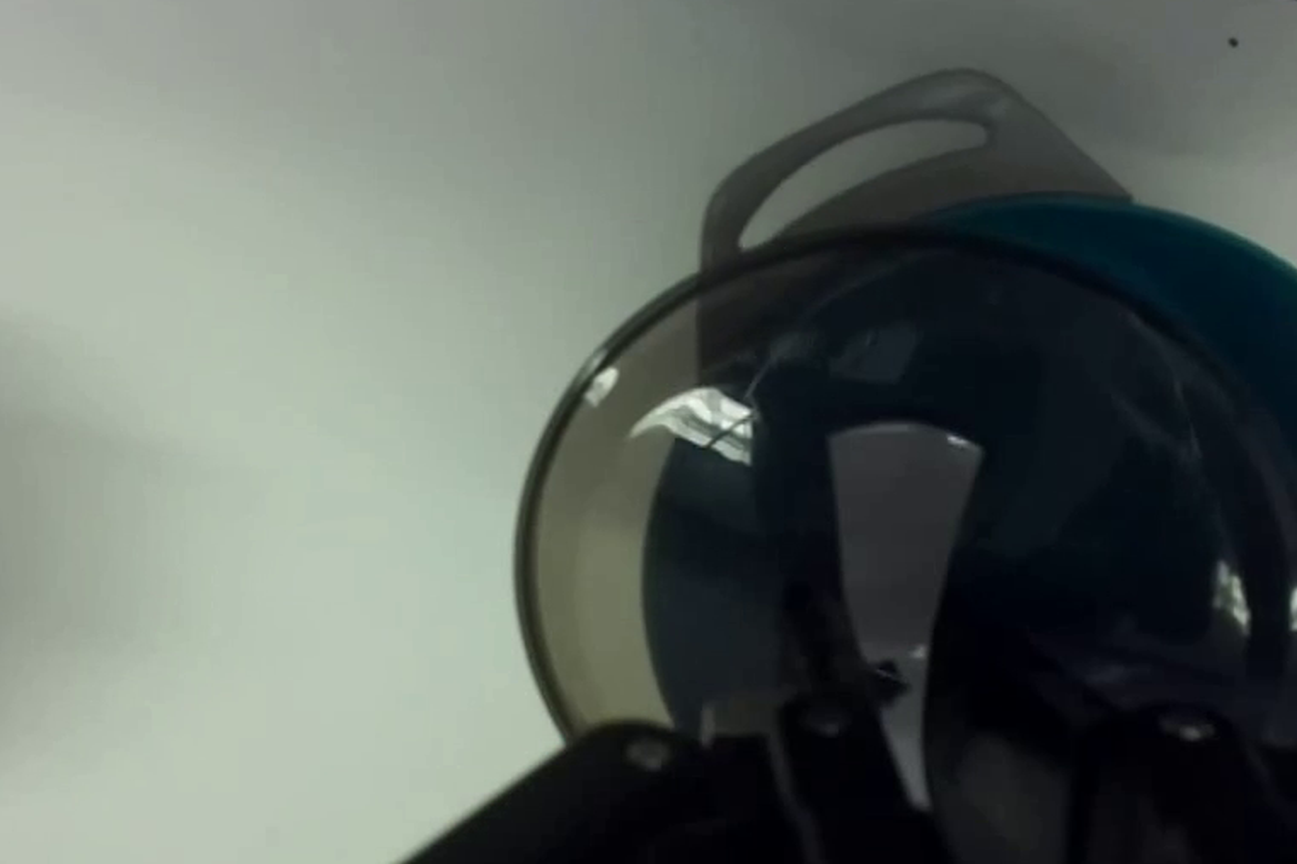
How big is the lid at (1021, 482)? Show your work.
Real size ~ 10.2 cm
Edge pixels: (529, 481), (1296, 483)
Size in the image = sqrt((1296 - 529)**2 + (483 - 481)**2) = 767 px
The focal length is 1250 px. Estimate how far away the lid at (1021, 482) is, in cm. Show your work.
Distance = focal length * real size / size in the image = 1250 * 10.2 / 767 = 16.6 cm
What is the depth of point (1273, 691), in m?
0.168
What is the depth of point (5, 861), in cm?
31.2
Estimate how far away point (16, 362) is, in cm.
27.6
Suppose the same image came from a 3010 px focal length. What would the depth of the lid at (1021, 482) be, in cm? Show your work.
Distance = focal length * real size / size in the image = 3010 * 10.2 / 767 = 40.0 cm
